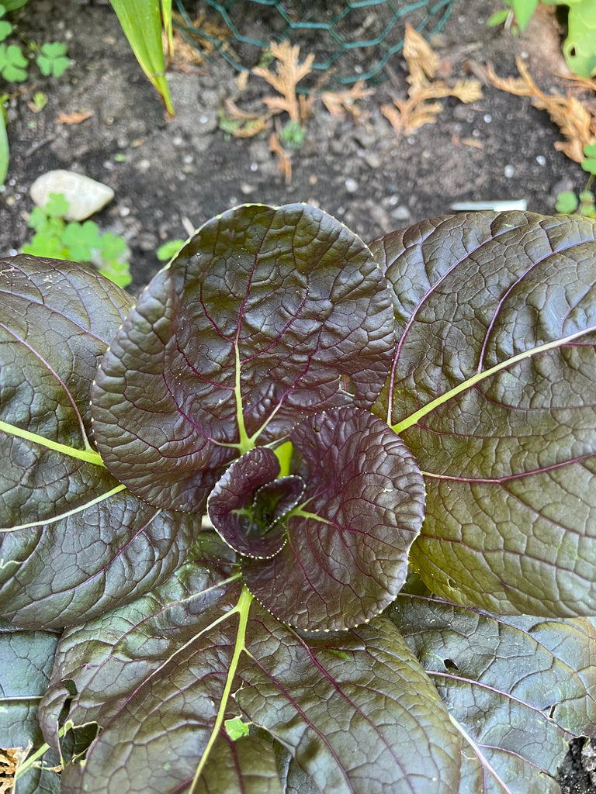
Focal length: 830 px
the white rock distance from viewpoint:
21 inches
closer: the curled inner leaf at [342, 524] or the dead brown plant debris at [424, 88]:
the curled inner leaf
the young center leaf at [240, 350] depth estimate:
14 inches
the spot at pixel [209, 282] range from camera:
13 inches
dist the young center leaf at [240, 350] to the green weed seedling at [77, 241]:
8 inches
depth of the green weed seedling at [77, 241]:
20 inches
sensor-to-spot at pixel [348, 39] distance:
22 inches
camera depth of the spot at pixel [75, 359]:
14 inches
